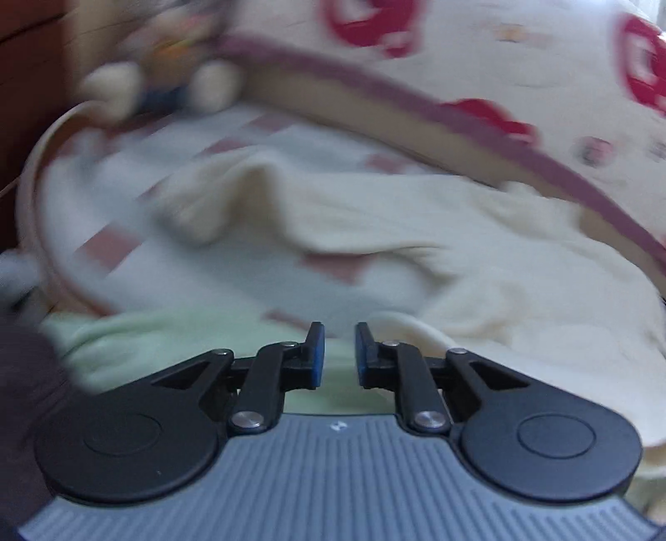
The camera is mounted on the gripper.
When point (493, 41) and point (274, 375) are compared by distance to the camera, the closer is point (274, 375).
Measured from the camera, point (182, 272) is 28.5 cm away.
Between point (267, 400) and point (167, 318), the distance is 21.2 cm.
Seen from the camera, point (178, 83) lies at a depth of 47.2 cm.
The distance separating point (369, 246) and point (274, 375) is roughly 29.5 cm.
